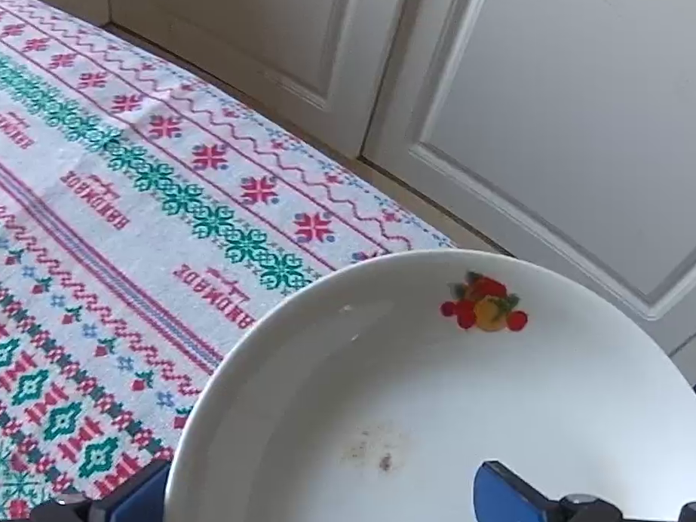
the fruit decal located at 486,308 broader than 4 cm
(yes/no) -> no
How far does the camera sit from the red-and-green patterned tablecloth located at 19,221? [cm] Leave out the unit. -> 19.8
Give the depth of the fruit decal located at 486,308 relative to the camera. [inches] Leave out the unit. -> 7.1
